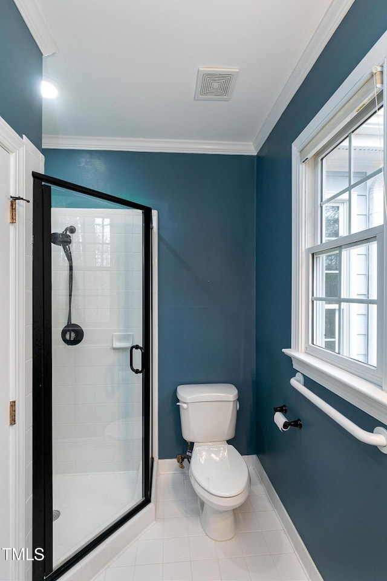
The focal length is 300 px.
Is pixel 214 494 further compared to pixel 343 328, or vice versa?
pixel 214 494

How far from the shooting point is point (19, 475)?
3.81ft

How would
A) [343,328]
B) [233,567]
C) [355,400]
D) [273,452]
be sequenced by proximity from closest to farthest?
[355,400]
[343,328]
[233,567]
[273,452]

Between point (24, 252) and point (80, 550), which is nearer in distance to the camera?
point (24, 252)

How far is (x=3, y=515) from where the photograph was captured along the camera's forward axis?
1.07m

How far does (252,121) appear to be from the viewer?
2.01 m

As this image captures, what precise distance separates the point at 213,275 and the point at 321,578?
176cm

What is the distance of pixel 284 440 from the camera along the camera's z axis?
1772mm

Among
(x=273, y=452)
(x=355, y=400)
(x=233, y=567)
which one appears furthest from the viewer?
(x=273, y=452)

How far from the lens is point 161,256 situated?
231cm

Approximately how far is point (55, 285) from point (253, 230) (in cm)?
153

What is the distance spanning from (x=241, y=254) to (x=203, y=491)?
158 cm

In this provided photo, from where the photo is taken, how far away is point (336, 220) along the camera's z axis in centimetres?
135

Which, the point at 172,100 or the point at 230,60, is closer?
the point at 230,60

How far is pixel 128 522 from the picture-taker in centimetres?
167

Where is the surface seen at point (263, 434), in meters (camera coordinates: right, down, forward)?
(0.51, 1.04, 2.20)

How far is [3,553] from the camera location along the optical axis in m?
1.07

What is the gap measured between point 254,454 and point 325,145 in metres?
2.19

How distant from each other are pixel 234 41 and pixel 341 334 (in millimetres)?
1384

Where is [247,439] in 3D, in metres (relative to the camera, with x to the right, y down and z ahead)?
(0.42, 1.16, 2.38)

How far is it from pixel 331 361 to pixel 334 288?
318mm

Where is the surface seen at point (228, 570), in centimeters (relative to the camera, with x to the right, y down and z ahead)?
(18, 138, 150)

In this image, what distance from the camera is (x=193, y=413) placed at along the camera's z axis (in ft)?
6.79
